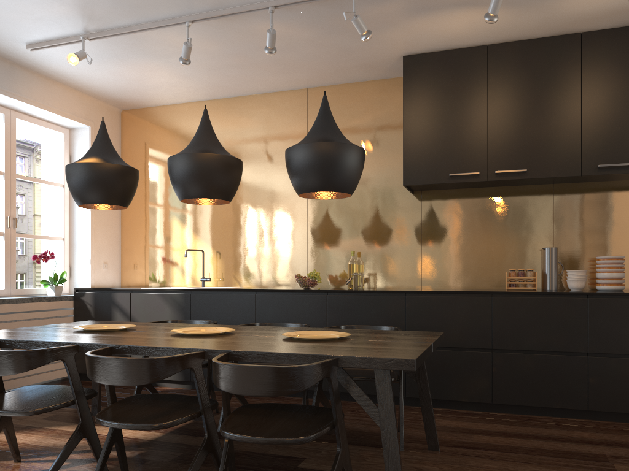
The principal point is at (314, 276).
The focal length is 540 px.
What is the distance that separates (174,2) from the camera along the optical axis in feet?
11.7

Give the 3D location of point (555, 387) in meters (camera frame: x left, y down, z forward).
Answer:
(-1.69, 0.78, 3.80)

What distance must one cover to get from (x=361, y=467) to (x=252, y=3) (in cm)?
295

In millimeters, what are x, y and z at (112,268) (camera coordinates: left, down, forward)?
(2127, -78, 5726)

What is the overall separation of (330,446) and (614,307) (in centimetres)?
216

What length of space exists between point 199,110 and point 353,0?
2.56 m

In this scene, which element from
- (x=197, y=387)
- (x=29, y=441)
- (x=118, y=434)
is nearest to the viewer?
(x=197, y=387)

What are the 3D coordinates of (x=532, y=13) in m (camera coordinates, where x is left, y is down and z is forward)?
(-1.48, -1.79, 3.70)

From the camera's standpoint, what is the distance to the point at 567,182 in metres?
4.39

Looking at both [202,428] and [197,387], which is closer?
[197,387]

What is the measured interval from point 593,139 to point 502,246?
1.07 metres

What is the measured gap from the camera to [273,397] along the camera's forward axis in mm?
4459

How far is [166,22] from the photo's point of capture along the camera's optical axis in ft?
12.4

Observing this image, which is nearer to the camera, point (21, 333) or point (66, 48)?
point (21, 333)

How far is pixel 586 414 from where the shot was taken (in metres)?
3.77

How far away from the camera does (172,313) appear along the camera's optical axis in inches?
190

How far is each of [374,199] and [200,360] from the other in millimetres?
2993

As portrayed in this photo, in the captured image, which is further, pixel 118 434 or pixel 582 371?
pixel 582 371

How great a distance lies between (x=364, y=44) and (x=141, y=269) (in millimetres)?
3221

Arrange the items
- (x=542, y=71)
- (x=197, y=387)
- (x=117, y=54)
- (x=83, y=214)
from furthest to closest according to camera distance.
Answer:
1. (x=83, y=214)
2. (x=117, y=54)
3. (x=542, y=71)
4. (x=197, y=387)

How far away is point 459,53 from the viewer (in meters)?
4.24

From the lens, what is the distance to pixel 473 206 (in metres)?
4.66

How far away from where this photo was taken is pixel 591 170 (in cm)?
394
